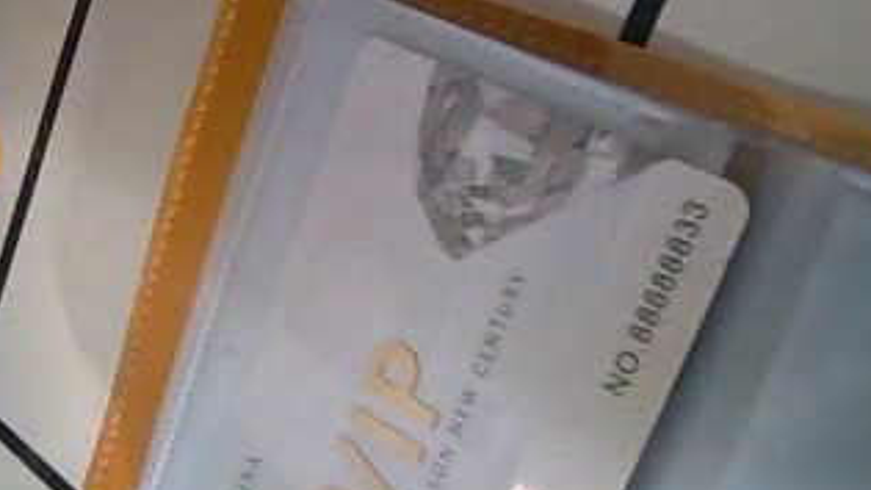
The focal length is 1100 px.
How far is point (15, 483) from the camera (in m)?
0.214
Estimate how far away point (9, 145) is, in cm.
21.5
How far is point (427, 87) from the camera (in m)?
0.148
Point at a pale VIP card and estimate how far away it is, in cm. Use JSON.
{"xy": [496, 278], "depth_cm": 14.1}
